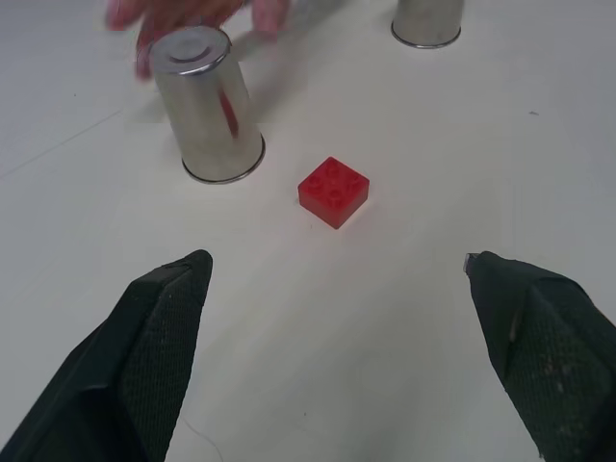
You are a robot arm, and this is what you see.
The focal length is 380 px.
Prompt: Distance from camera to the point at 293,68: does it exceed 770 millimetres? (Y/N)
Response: N.

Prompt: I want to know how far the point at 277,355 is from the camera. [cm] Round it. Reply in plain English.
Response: Seen from the camera, the point at 277,355 lies at a depth of 19 centimetres.

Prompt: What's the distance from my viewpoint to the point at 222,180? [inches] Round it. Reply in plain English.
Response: The depth of the point at 222,180 is 10 inches.

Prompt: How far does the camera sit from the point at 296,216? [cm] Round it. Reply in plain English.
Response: The depth of the point at 296,216 is 24 centimetres.

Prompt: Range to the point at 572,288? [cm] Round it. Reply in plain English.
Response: The distance from the camera to the point at 572,288 is 7 centimetres.

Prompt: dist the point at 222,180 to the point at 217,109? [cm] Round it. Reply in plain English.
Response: A straight line from the point at 222,180 to the point at 217,109 would be 5 centimetres long.

